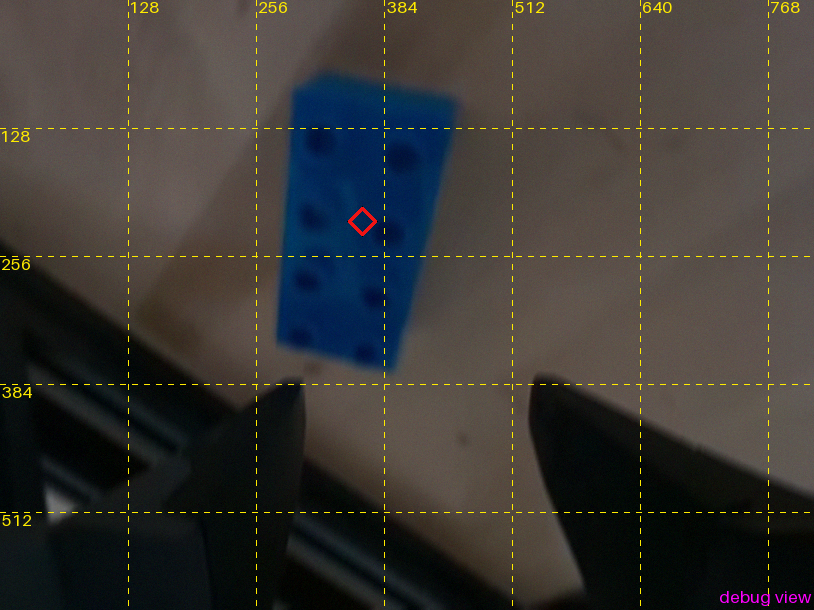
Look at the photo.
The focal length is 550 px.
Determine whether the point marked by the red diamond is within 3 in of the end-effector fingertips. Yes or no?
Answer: Yes.
